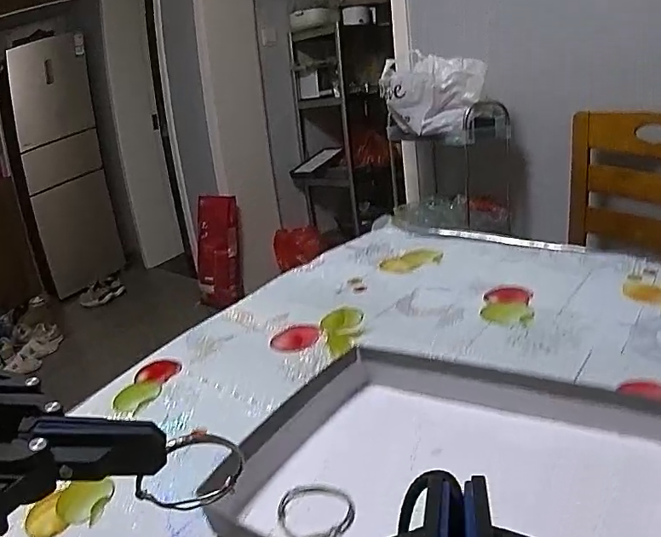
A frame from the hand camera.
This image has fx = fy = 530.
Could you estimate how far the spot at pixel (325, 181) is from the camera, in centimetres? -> 275.1 cm
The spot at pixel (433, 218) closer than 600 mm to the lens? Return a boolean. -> false
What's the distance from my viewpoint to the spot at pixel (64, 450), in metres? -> 0.165 m
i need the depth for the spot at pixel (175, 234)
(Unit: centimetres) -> 363.1 cm
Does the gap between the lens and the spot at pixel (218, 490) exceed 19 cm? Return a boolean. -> true
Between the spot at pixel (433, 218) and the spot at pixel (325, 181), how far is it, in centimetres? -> 148.0 cm
